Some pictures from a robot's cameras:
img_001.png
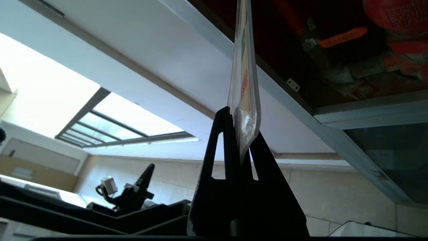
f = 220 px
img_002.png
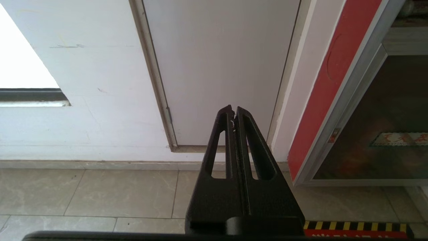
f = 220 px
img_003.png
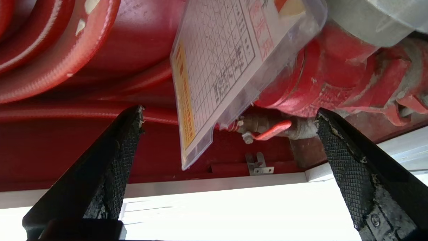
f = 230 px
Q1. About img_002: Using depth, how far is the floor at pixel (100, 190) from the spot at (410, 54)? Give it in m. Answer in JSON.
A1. {"value_m": 1.507}

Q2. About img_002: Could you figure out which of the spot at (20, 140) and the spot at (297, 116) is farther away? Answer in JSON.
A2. {"value": "spot at (20, 140)"}

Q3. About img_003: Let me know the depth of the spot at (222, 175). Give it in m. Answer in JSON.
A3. {"value_m": 0.375}

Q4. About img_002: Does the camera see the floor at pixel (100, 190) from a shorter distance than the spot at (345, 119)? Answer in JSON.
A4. {"value": false}

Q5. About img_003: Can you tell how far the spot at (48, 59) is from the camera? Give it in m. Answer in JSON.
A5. {"value_m": 0.161}

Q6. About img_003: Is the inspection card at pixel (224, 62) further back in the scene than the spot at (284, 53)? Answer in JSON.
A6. {"value": true}

